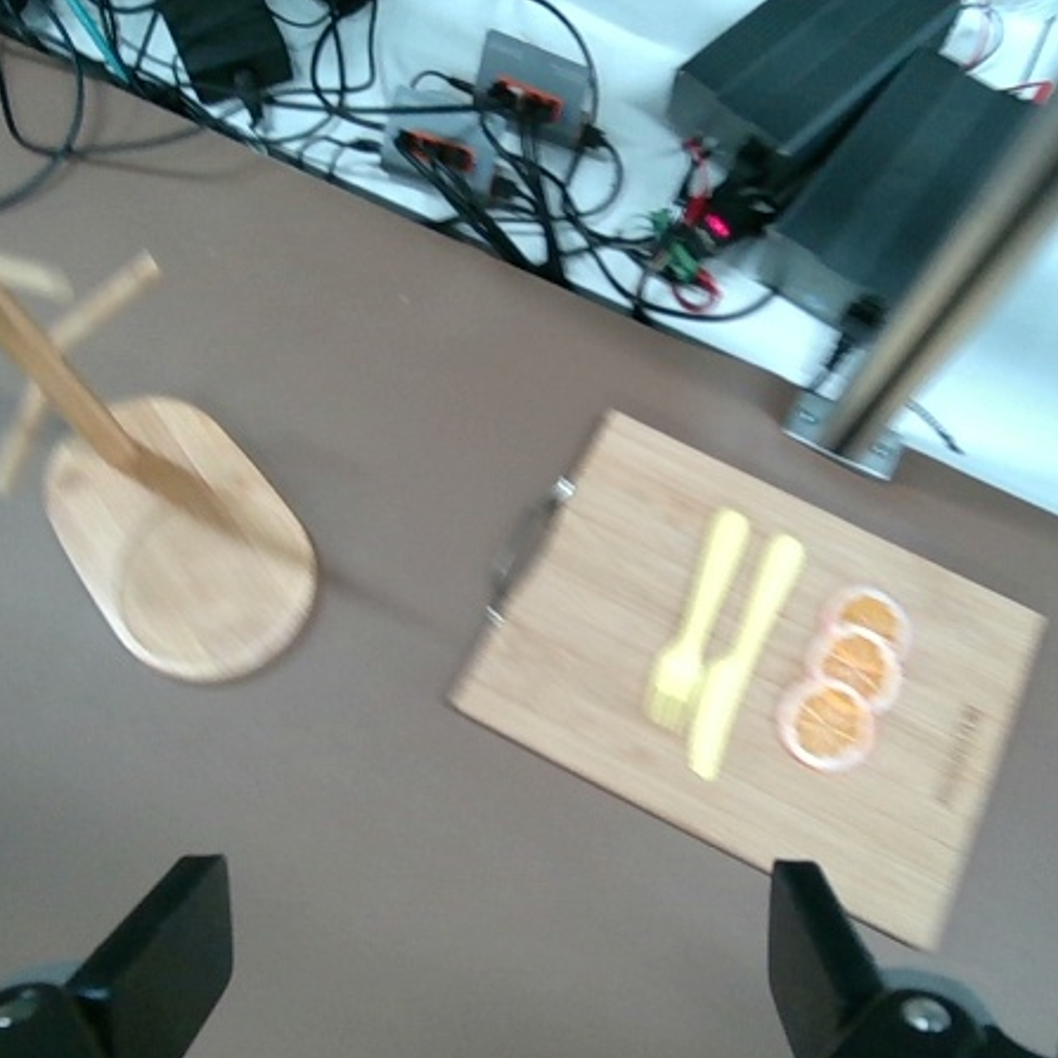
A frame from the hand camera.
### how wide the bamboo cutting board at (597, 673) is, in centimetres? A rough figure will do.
33 cm

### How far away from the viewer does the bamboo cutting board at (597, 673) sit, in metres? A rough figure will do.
0.59 m

